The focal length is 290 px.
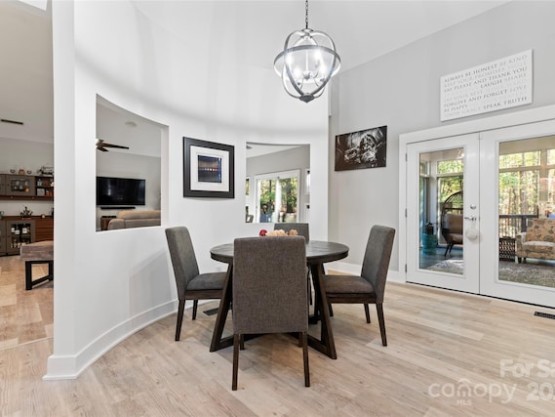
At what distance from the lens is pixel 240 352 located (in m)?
2.16

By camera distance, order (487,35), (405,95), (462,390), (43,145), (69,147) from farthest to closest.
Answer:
(43,145)
(405,95)
(487,35)
(69,147)
(462,390)

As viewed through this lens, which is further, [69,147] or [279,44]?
[279,44]

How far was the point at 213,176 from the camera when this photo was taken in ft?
11.0

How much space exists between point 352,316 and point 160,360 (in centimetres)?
171

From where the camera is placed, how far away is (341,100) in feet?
15.5

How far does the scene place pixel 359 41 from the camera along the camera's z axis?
3.81 metres

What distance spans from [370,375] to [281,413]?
0.65 metres

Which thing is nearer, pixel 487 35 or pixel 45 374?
pixel 45 374

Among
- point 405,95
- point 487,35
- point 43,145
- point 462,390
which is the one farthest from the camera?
point 43,145

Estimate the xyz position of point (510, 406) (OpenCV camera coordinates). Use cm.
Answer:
(124, 105, 151)

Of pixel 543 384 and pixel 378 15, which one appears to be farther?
pixel 378 15

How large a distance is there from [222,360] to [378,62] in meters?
4.27

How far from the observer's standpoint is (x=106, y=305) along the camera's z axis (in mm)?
2300

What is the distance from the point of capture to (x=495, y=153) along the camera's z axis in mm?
3197

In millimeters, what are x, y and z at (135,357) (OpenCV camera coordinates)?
(-1013, 1065, 2130)

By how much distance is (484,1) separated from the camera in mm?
3069

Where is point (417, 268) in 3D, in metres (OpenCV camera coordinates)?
(1.90, 0.80, 3.87)

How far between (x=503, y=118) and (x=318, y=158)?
216 centimetres

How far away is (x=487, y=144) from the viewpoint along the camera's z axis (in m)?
3.24

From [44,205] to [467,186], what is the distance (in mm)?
8995

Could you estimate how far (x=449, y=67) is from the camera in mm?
3525

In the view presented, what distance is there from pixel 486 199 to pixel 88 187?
3918mm
